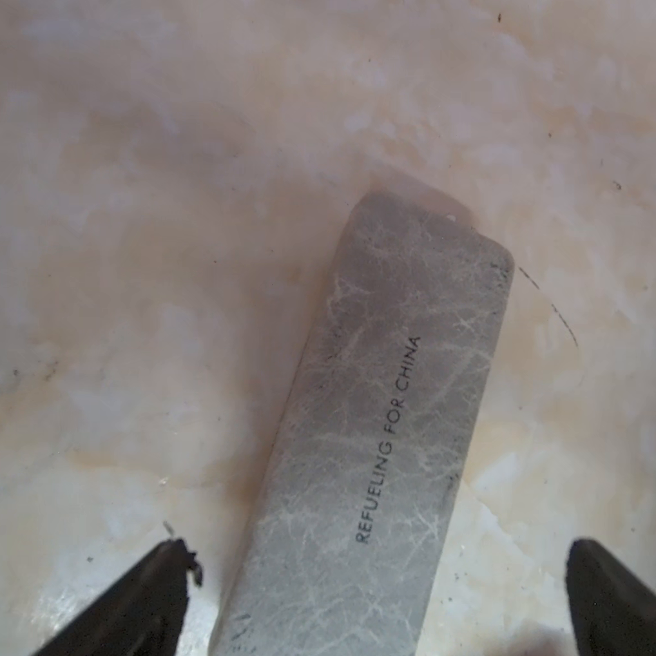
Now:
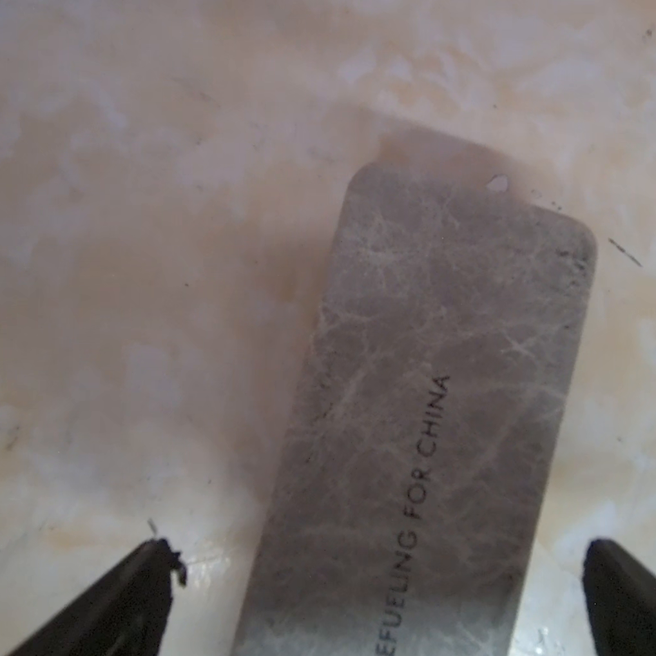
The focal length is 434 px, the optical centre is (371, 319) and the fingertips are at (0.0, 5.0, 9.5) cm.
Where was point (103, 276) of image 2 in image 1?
[147, 245]
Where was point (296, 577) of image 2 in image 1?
[306, 469]
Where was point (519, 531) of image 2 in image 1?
[458, 447]
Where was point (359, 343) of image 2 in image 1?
[362, 308]
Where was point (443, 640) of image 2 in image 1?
[404, 521]
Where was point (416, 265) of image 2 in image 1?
[403, 261]
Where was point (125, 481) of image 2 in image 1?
[147, 414]
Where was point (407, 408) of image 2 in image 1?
[390, 356]
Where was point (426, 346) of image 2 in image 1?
[406, 315]
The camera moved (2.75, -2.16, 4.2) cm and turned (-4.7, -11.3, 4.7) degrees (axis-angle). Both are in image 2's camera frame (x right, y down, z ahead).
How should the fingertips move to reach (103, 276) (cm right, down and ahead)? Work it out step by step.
Match in image 1: (147, 245)
Lens distortion: small
Corrected for the turn = (147, 245) rotated by (4.7, 11.3, -4.7) degrees = (238, 229)
Shift in x = 238 - 103 = 135 px
Pixels from centre = 238 - 371 = -133 px
Depth = (focal length * move right - pixels from centre * move ahead) / shift = (434 * 2.75 - (-133) * 4.2) / 135 = (1193.5 - (-558.6)) / 135 = 1752.1 / 135 = 13.0 cm
Right of the camera = (x - centre x) * depth / focal length = (103 - 371) * 13.0 / 434 = -8.0 cm
Down from the camera = (y - centre y) * depth / focal length = (276 - 319) * 13.0 / 434 = -1.3 cm
From the fingertips = (right, down, depth) - fingertips = (-8.0, -1.3, 13.0) - (0.0, 5.0, 9.5) = (-8.0, -6.3, 3.5) cm
Would closing now pinch that exact spot? no
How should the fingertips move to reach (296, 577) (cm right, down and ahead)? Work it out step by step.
Match in image 1: (306, 469)
Lens distortion: small
Corrected for the turn = (306, 469) rotated by (4.7, 11.3, -4.7) degrees = (403, 430)
Shift in y = 430 - 577 = -147 px
Pixels from centre = 430 - 319 = 111 px
Depth = (focal length * move down - pixels from centre * move ahead) / shift = (434 * (-2.16) - 111 * 4.2) / (-147) = (-937.44 - 466.2) / (-147) = -1403.64 / (-147) = 9.5 cm
Right of the camera ≈ -1.6 cm
Down from the camera ≈ 5.3 cm
From the fingertips = (right, down, depth) - fingertips = (-1.6, 5.3, 9.5) - (0.0, 5.0, 9.5) = (-1.6, 0.3, 0.0) cm
Would closing now pinch that exact spot? yes
